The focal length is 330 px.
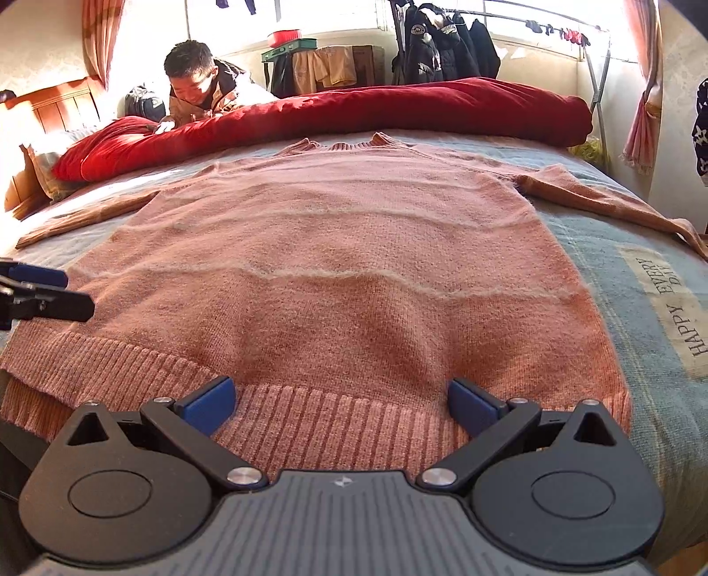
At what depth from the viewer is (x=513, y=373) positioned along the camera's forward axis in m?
0.143

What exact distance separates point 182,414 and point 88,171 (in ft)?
4.147

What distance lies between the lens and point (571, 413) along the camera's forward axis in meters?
0.077

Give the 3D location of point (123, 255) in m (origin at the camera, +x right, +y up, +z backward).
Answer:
(-0.225, 0.050, -0.279)

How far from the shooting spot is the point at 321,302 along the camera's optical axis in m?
0.187

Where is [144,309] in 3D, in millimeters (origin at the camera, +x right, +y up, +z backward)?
(-135, -4, -195)

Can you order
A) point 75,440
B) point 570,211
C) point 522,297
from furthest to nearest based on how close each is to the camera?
point 570,211, point 522,297, point 75,440

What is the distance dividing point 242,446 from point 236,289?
105 millimetres

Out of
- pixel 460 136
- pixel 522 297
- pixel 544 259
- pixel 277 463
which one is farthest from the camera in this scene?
pixel 460 136

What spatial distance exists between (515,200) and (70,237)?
0.628m

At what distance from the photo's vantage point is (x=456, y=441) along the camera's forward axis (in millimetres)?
118

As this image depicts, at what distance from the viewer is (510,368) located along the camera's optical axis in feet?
0.476

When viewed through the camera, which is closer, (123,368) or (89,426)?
(89,426)

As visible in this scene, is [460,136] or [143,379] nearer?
[143,379]

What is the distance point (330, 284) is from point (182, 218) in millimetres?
224

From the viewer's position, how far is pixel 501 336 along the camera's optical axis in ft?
0.525

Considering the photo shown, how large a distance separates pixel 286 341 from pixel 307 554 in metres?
0.134

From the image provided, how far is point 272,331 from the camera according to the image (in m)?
0.173

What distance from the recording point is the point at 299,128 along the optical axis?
731mm

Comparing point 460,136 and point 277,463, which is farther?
point 460,136

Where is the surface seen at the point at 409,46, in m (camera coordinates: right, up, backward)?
(0.317, 1.238, -1.202)

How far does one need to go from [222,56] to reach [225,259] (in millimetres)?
2831

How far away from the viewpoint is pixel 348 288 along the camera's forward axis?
0.636ft
